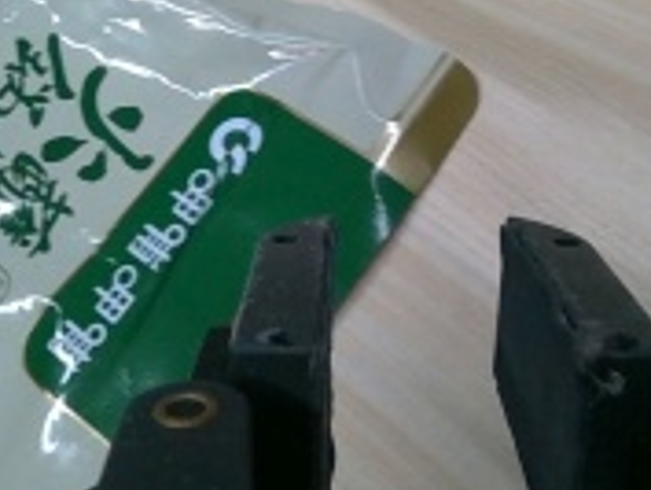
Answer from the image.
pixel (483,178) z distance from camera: 6 inches.
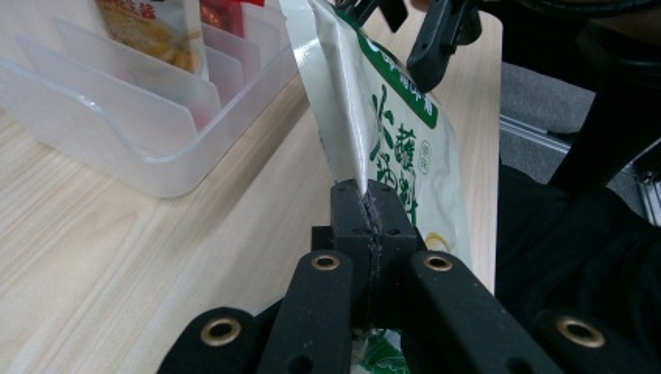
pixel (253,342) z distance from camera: 2 inches.
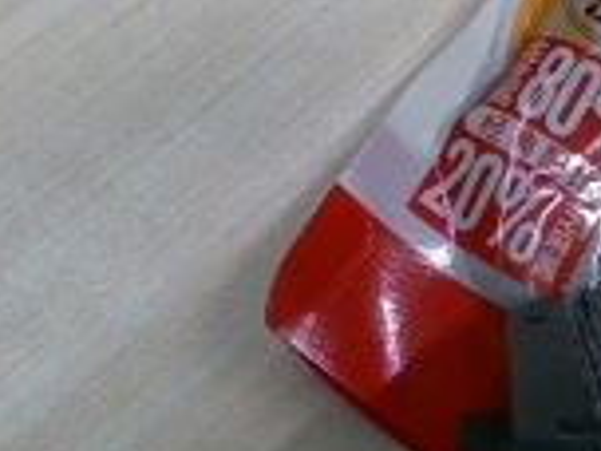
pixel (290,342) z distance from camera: 4 inches.
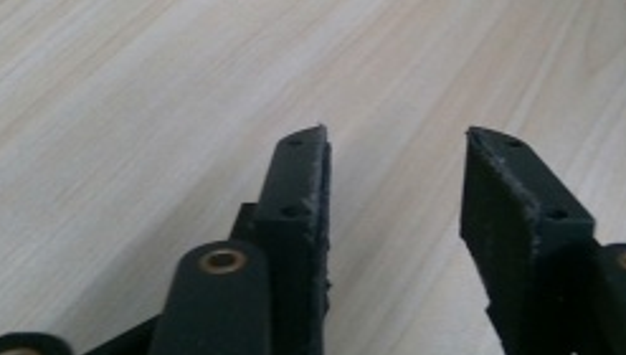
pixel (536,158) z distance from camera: 4 inches.
